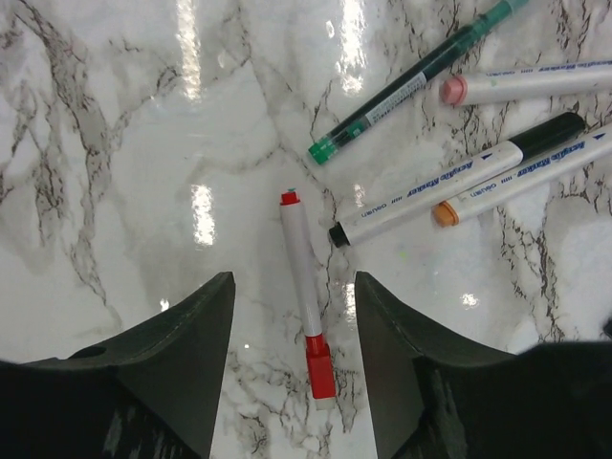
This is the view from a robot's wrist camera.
What's the extra depth of the red cap at (320, 368) beyond the green pen at (411, 86)?
(1) 26 millimetres (2) 14 millimetres
-> (1) 26 millimetres
Find the real distance, not the image one, between the point at (413, 313) and the white pen at (301, 251).
(1) 89 millimetres (2) 41 millimetres
-> (1) 89 millimetres
Say how much deeper the point at (63, 151) sits than the point at (118, 353).
(1) 186 millimetres (2) 29 millimetres (3) 54 millimetres (4) 100 millimetres
-> (4) 100 millimetres
Compare the depth of the point at (413, 313) and the white pen at (301, 251); which is closer to the camera?
(1) the point at (413, 313) (2) the white pen at (301, 251)
-> (1) the point at (413, 313)
Check whether the distance from the camera to the point at (435, 307) is below 88 millimetres.
(1) Yes (2) No
-> (2) No
